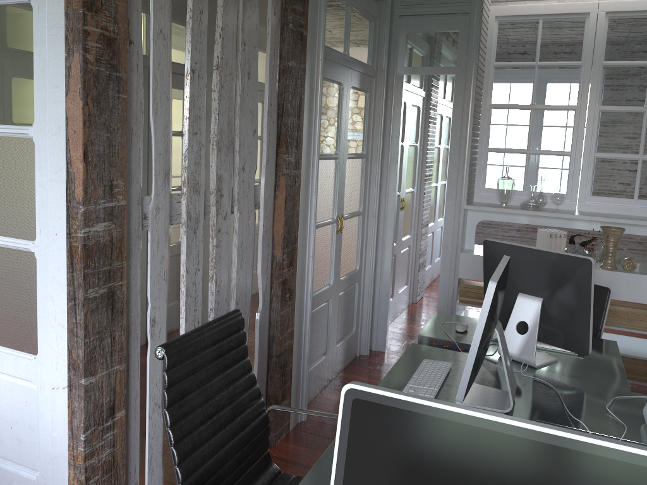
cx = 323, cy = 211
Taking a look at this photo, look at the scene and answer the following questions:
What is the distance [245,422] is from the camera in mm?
1854

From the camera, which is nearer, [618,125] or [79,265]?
[79,265]

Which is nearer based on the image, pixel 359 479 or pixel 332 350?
pixel 359 479

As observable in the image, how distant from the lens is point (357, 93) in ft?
12.4

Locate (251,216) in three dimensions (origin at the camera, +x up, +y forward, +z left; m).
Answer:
(-0.03, 2.60, 0.33)

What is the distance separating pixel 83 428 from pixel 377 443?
117 cm

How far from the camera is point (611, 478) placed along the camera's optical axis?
78 cm

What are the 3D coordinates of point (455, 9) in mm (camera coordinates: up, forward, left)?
(1408, 3907, -920)

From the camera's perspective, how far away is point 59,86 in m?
1.96

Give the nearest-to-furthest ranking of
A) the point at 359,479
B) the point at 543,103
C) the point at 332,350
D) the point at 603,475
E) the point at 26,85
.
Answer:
1. the point at 603,475
2. the point at 359,479
3. the point at 26,85
4. the point at 332,350
5. the point at 543,103

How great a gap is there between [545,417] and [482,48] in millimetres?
2861

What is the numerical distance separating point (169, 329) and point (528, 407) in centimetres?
328

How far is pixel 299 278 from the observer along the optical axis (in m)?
3.04

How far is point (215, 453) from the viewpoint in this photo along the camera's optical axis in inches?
66.5

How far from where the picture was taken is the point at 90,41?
1581mm

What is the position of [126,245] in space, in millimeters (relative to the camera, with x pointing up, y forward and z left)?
(-111, 1791, 632)

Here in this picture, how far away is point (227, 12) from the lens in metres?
2.26

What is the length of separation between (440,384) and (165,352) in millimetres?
1037

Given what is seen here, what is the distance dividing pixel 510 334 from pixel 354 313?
1.88 meters

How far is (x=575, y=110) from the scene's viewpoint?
3999 mm

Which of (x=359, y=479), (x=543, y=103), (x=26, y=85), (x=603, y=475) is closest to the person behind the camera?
(x=603, y=475)

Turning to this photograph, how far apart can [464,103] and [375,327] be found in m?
1.82

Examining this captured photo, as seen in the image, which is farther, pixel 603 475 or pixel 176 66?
pixel 176 66
